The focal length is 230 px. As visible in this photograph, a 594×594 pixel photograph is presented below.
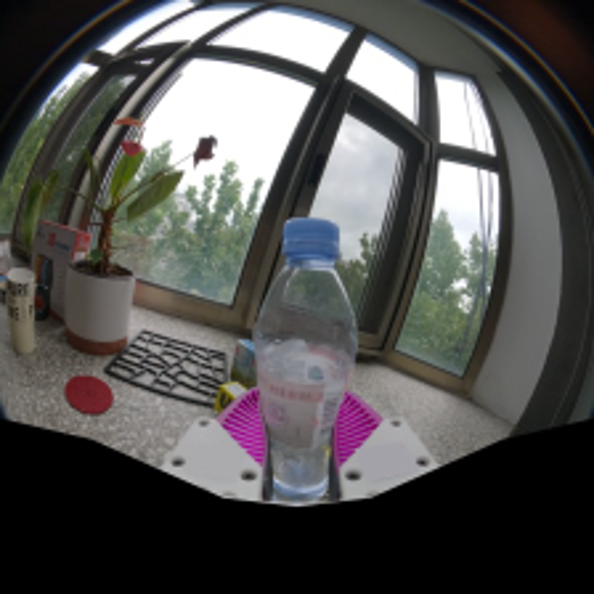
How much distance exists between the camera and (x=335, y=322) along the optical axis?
0.302 feet

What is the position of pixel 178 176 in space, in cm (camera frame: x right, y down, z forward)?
(-24.3, -24.5, 38.3)

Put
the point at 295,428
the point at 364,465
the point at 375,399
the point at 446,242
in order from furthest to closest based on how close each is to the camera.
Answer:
the point at 446,242, the point at 375,399, the point at 295,428, the point at 364,465

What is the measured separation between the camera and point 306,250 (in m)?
0.097

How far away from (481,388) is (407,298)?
21.18 inches

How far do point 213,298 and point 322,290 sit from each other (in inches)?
29.21

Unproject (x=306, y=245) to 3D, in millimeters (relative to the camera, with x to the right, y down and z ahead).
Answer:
(4, -21, 96)

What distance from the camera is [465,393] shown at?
28.42 inches

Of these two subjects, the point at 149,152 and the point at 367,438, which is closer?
the point at 367,438

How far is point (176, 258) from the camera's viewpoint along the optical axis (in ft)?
2.285

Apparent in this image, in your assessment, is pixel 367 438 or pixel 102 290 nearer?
pixel 367 438

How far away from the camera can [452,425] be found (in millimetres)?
451

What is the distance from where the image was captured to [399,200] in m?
0.896

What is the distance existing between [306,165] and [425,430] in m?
0.825

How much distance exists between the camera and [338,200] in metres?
0.806

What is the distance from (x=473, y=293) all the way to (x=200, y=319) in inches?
42.64

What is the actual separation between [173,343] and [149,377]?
17.9cm

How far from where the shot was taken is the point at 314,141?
64.8cm

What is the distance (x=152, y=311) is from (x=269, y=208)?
20.55 inches

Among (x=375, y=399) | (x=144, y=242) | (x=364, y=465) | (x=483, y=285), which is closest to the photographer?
(x=364, y=465)

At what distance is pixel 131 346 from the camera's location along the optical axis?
1.290 ft

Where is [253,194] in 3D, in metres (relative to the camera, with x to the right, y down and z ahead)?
(-0.151, -0.347, 0.734)

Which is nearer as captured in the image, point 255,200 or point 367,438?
point 367,438
